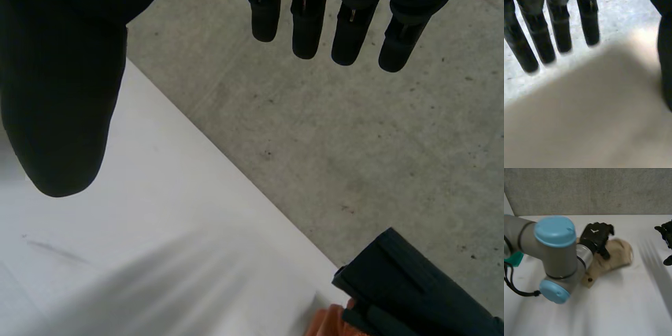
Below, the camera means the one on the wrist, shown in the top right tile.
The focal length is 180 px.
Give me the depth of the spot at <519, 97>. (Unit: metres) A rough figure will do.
0.63 m
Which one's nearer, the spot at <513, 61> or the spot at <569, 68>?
The spot at <513, 61>
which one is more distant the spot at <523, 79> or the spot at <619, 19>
The spot at <619, 19>
